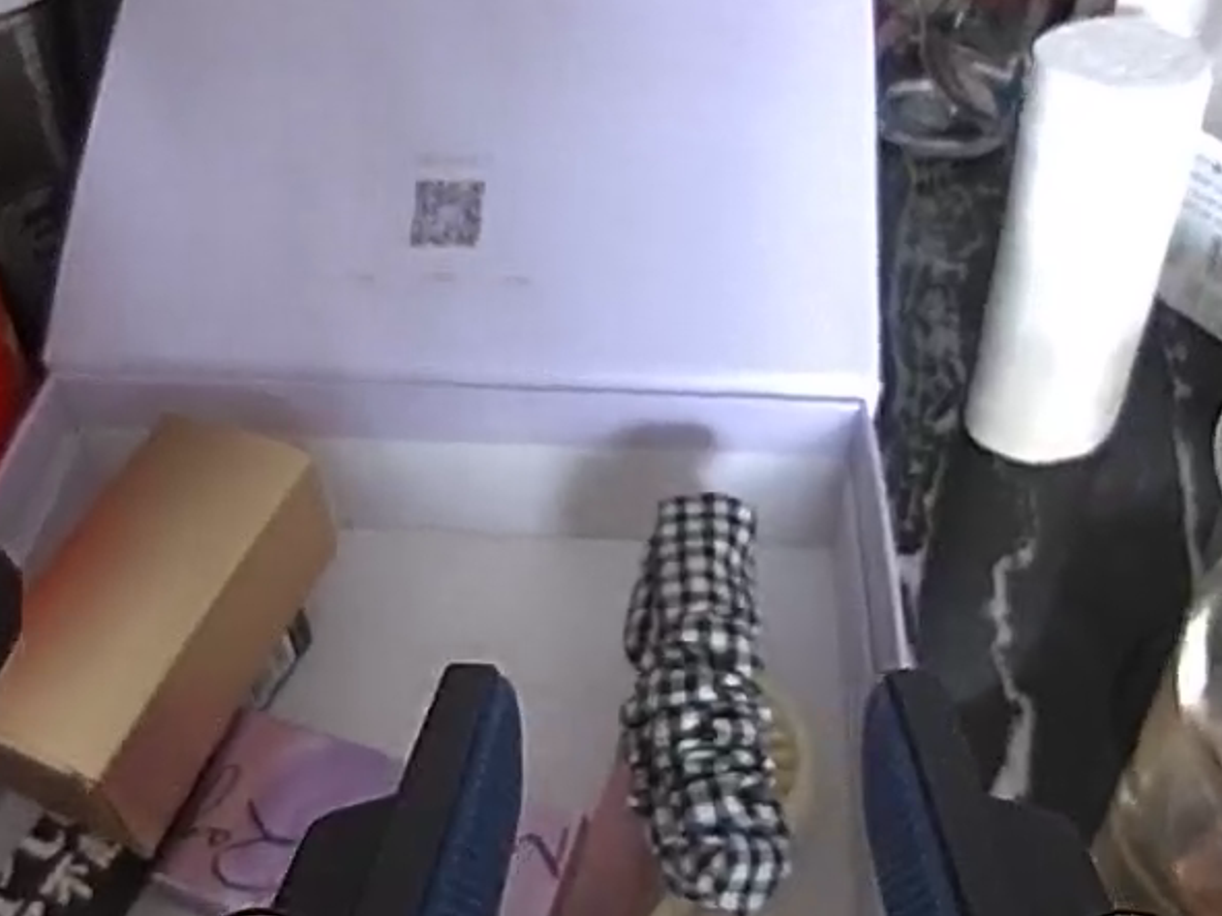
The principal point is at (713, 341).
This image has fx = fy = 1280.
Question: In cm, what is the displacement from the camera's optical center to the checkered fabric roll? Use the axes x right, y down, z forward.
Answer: (0.2, 7.7, 24.0)

